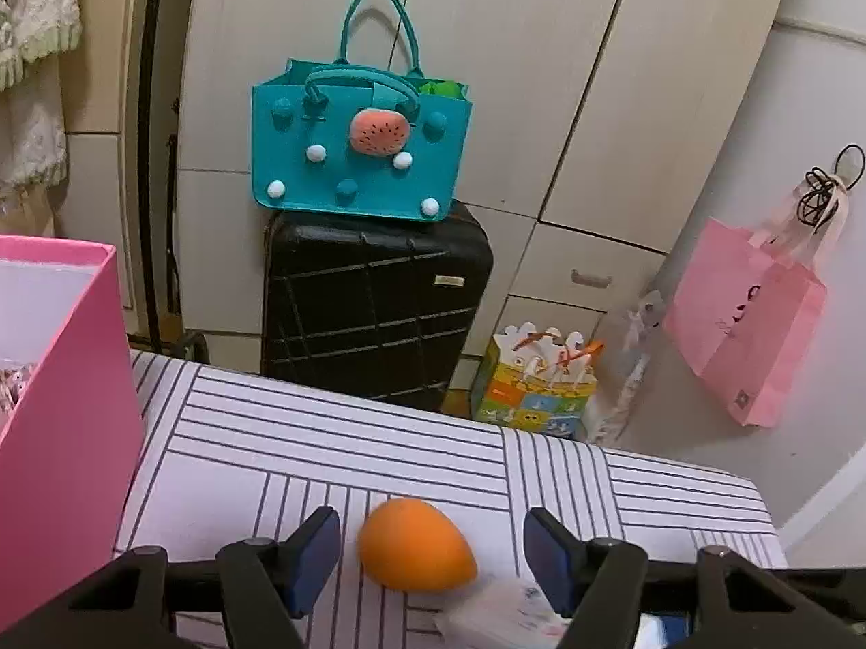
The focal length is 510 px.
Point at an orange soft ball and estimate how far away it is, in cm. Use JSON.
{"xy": [408, 545], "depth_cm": 19.3}
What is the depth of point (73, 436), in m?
0.140
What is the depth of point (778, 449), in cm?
67.2
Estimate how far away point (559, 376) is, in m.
1.070
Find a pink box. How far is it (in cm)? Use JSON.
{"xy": [48, 309], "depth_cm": 16.5}
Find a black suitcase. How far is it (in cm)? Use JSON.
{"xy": [370, 305], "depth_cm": 76.4}
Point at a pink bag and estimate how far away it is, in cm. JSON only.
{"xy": [745, 311], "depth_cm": 70.4}
